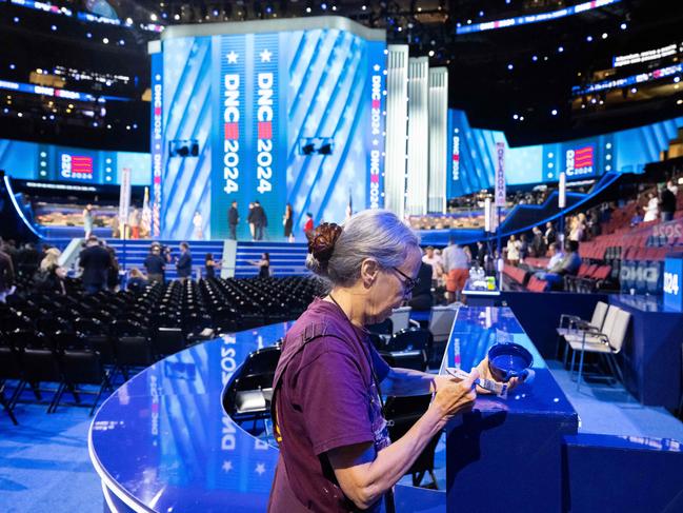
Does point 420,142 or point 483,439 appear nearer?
point 483,439

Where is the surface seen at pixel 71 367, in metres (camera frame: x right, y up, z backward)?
(-2.47, -1.01, -5.21)

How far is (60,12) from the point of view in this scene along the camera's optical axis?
83.6ft

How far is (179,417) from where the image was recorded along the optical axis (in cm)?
251

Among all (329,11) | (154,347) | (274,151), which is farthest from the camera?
(329,11)

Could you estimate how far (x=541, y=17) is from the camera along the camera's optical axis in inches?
939

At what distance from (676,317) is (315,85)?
55.7 feet

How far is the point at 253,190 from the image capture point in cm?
2048

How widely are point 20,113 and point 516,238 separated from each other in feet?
91.5

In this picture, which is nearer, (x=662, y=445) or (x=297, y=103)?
(x=662, y=445)

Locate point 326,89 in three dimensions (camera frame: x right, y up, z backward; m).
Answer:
(-0.53, 5.98, -20.39)

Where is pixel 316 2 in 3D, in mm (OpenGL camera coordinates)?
(-1036, 10403, -23391)

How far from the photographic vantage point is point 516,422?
1.29 meters

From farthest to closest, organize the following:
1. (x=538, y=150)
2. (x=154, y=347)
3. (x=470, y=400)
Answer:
(x=538, y=150)
(x=154, y=347)
(x=470, y=400)

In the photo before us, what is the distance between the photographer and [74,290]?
11156 millimetres

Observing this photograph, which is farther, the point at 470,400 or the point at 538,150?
the point at 538,150

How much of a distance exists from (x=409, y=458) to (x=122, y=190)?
37.5 feet

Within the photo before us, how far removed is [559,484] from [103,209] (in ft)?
98.5

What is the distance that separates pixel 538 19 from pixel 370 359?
26177 millimetres

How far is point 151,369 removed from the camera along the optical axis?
354 centimetres

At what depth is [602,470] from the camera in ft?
4.18

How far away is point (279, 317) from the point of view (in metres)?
7.61

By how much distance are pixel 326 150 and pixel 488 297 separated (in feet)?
47.2
